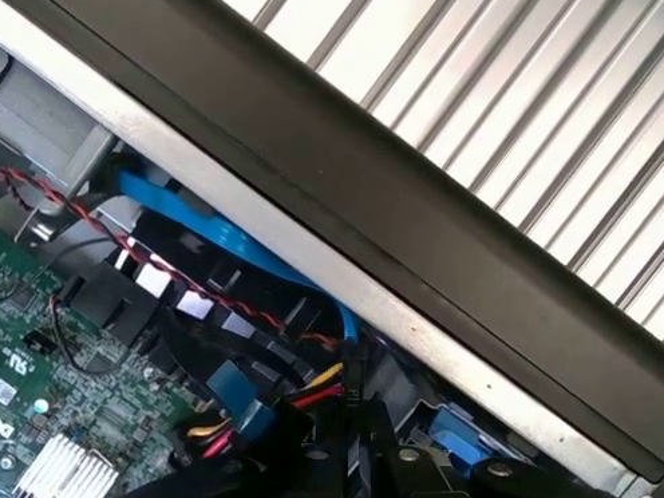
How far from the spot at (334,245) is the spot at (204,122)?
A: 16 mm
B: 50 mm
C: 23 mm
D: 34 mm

B

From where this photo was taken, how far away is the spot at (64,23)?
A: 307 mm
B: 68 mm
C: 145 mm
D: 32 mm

C

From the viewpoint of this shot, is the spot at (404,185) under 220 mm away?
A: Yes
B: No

A

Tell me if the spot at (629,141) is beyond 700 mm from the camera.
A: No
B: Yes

A

